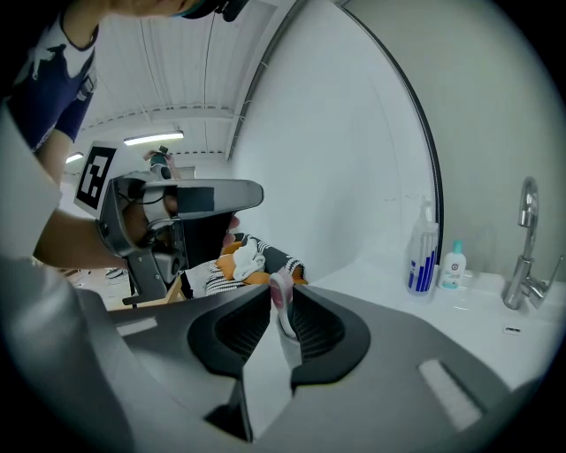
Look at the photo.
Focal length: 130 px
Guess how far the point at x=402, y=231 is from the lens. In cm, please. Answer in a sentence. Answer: Along the camera's viewing axis, the point at x=402, y=231 is 33.4 cm out.
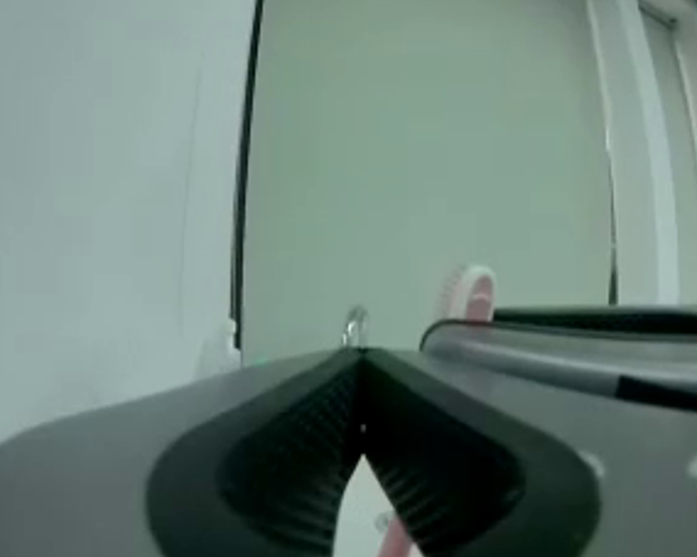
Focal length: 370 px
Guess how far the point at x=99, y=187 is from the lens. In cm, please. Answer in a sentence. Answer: Along the camera's viewing axis, the point at x=99, y=187 is 63.7 cm out.
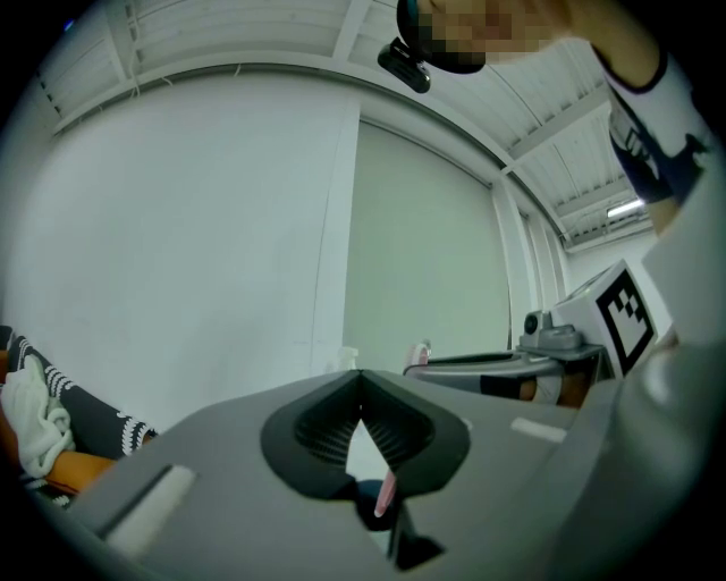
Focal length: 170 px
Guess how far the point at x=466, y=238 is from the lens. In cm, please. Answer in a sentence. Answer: Along the camera's viewing axis, the point at x=466, y=238 is 109.3 cm out.
